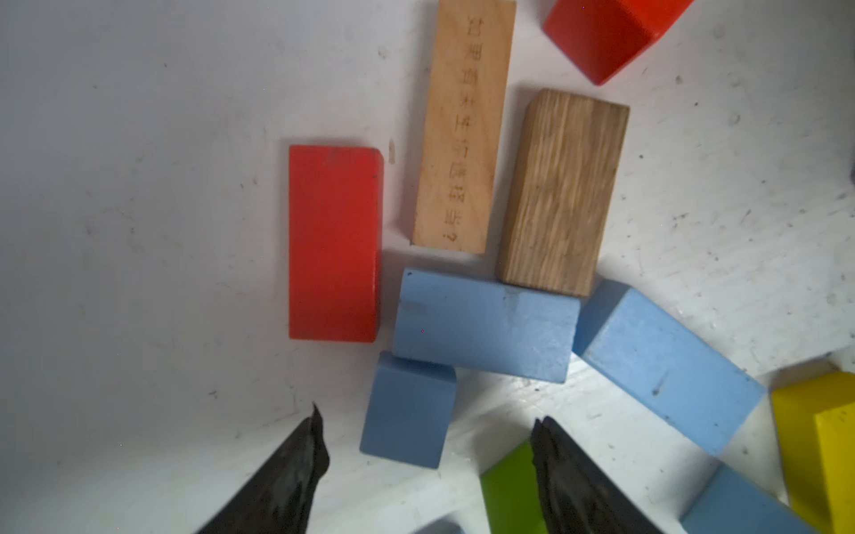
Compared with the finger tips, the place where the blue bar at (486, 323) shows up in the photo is higher.
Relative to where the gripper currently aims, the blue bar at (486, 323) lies 2.1 centimeters right and 2.4 centimeters up.
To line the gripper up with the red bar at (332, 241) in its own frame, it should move 3.1 centimeters left and 4.9 centimeters up.
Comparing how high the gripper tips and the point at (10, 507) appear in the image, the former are higher.
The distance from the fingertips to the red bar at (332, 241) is 6.4 centimeters.
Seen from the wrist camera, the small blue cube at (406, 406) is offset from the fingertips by 0.7 centimeters left.
